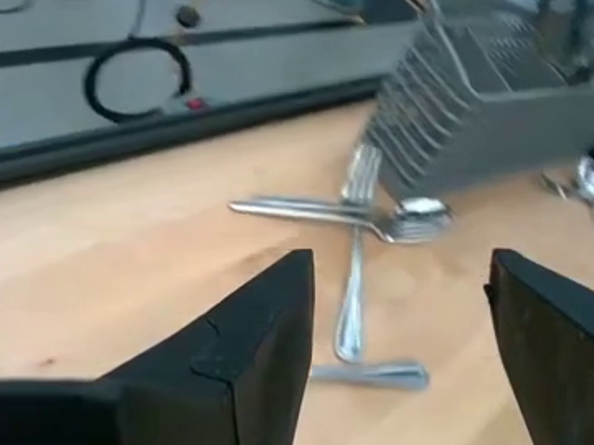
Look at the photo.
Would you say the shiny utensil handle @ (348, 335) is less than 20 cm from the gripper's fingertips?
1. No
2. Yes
1
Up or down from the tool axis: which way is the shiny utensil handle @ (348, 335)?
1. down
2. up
1
